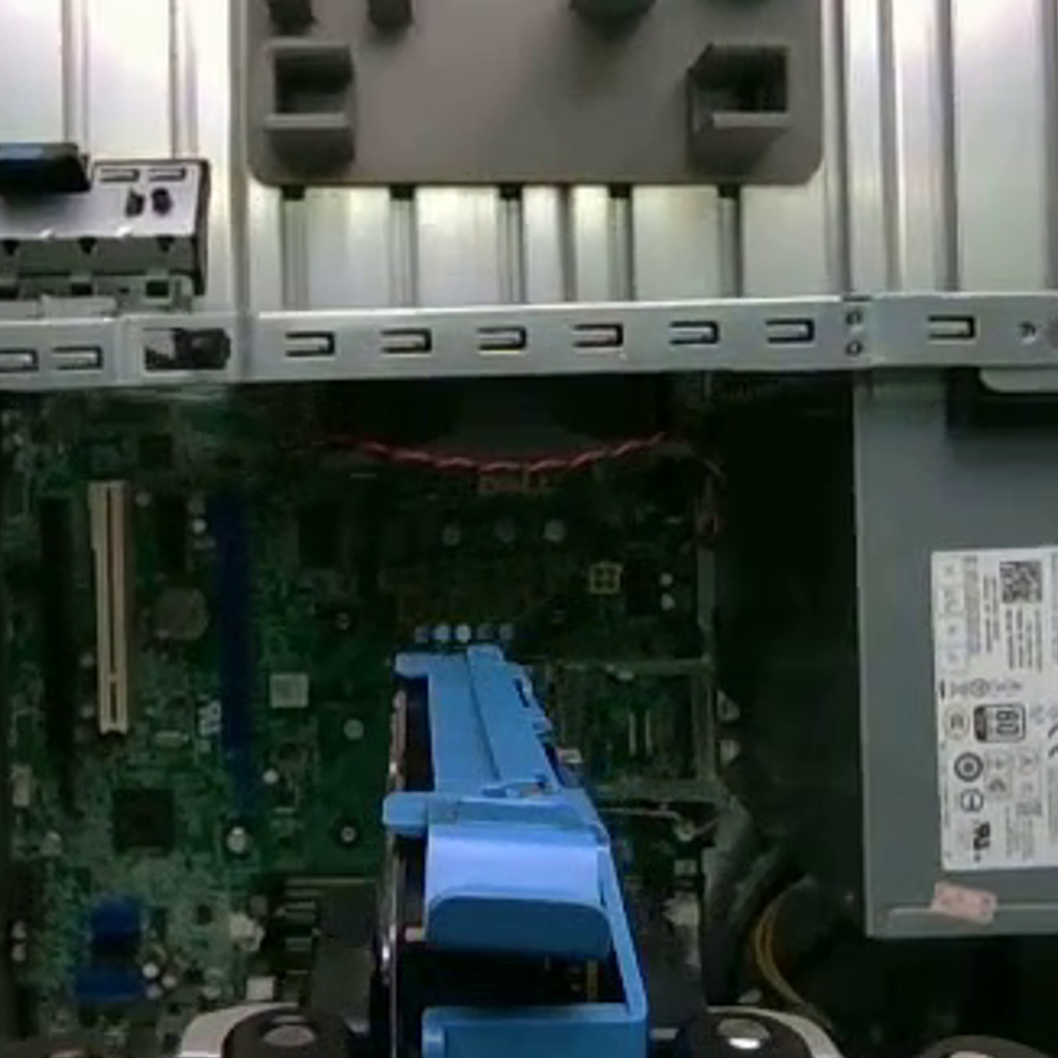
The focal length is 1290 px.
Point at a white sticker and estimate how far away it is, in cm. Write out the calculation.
Position in the image: (1023, 699)
Edges: (1018, 551), (1029, 868)
Apparent size = sqrt((1029 - 1018)^2 + (868 - 551)^2) = 317 px
Physical size: about 7.7 cm
Distance = focal length * physical size / apparent size = 1290 * 7.7 / 317 = 31.3 cm
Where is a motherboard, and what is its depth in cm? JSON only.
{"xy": [225, 563], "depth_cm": 44.7}
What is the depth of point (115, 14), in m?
0.47
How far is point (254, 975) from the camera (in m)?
0.45
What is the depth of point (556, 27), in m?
0.46
